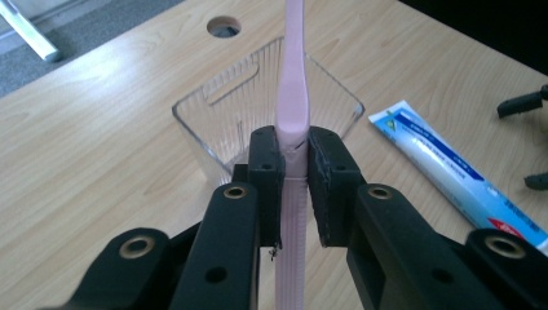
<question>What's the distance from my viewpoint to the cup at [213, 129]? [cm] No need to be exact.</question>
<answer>24</answer>
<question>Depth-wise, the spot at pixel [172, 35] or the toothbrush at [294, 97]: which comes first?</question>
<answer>toothbrush at [294, 97]</answer>
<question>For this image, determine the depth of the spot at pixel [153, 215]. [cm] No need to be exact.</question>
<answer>26</answer>
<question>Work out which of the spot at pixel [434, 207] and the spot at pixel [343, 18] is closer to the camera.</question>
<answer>spot at pixel [434, 207]</answer>
